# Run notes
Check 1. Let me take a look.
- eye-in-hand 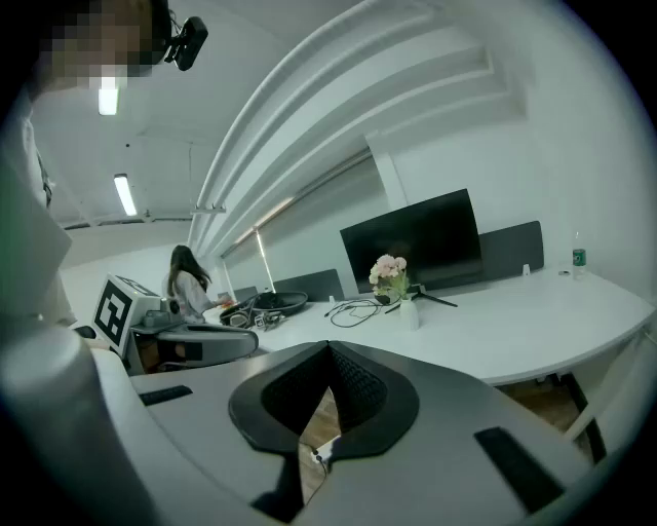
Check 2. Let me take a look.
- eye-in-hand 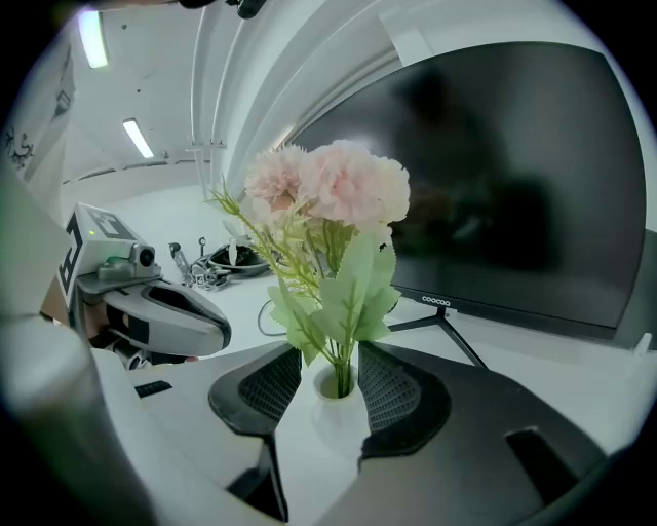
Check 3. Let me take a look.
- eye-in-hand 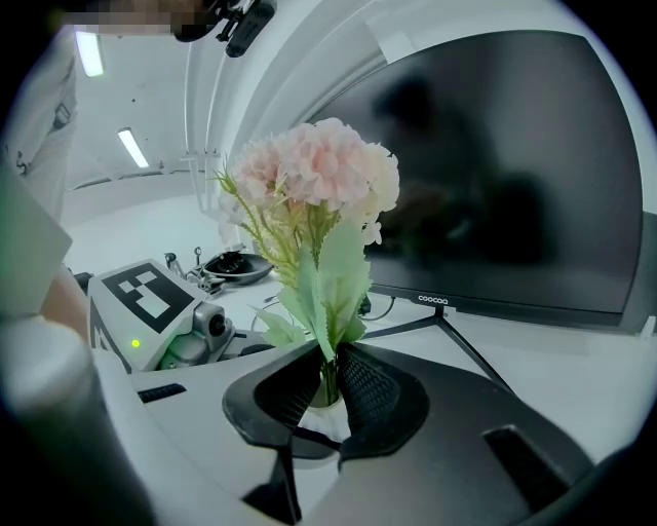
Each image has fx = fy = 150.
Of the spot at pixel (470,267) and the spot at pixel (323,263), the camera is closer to the spot at pixel (323,263).
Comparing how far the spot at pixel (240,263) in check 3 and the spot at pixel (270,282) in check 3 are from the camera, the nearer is the spot at pixel (270,282) in check 3.
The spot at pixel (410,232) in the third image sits 20.1 cm from the camera.
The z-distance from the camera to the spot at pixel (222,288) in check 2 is 70.1 cm.
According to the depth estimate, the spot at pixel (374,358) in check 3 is 7.1 cm from the camera.
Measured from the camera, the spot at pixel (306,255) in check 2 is 9.5 cm away.
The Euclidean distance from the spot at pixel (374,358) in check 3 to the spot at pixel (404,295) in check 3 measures 19.4 cm.
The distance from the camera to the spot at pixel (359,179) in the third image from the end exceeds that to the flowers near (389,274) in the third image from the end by 57.5 cm.
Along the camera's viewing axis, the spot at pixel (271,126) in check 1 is 78.4 cm out.
